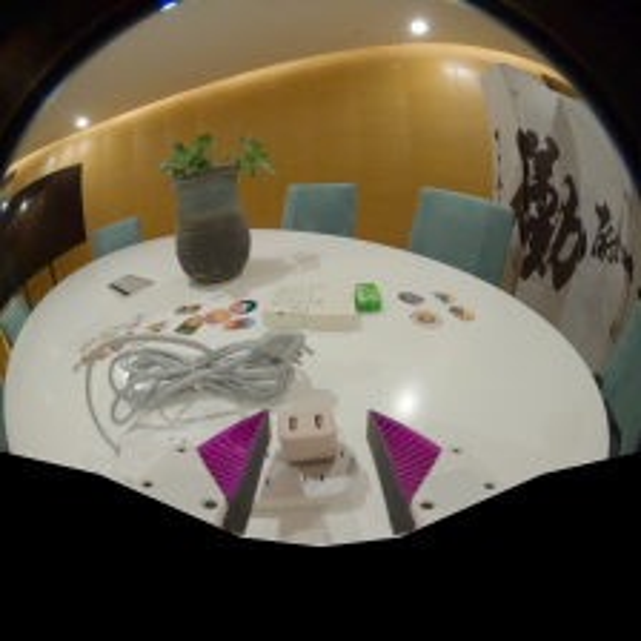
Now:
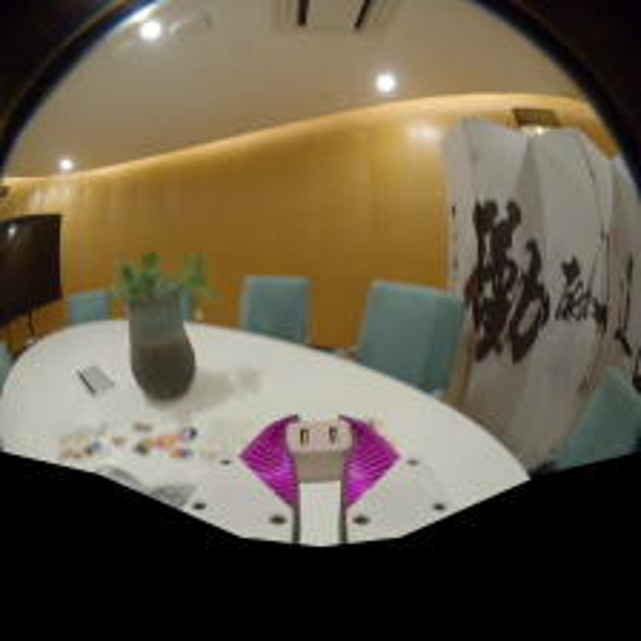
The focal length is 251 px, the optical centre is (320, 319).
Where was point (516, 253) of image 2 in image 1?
[556, 183]
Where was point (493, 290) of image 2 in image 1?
[538, 211]
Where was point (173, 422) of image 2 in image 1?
[225, 298]
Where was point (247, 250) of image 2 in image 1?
[283, 168]
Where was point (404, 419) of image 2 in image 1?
[475, 297]
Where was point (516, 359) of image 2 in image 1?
[556, 286]
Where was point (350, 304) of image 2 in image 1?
[391, 221]
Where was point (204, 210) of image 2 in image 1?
[236, 134]
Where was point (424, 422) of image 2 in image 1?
[494, 302]
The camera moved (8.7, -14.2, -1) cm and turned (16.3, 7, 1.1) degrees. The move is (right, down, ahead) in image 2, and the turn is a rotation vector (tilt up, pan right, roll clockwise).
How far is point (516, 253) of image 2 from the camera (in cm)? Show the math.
Match in image 1: (556, 183)
Lens distortion: too large to triangulate
Estimated depth ≈ 84.4 cm
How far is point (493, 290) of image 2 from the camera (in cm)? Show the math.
Match in image 1: (538, 211)
Lens distortion: too large to triangulate
Estimated depth ≈ 91.7 cm
